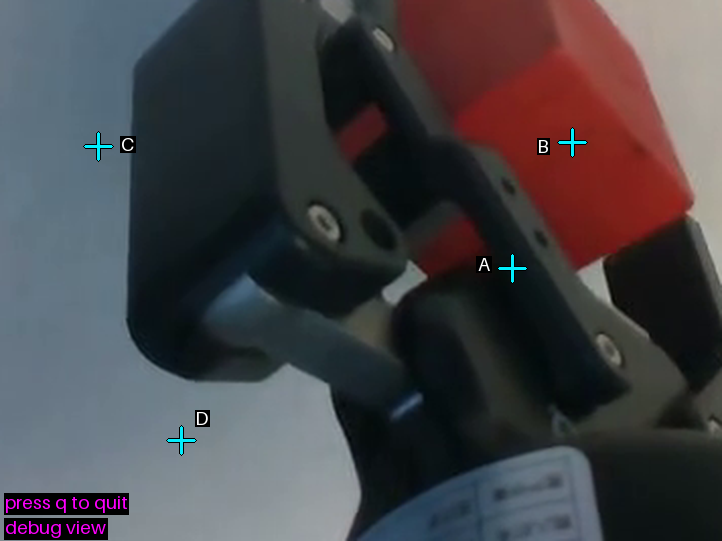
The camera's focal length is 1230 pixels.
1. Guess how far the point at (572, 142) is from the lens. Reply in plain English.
Looks like 8.3 in.
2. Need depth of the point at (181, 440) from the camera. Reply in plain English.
Maybe 13.6 in.
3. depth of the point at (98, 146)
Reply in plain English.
Maybe 10.9 in.
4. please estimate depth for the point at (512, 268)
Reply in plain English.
It's 6.3 in away.
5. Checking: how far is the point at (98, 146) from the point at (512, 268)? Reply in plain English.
Best guess: 5.7 in.
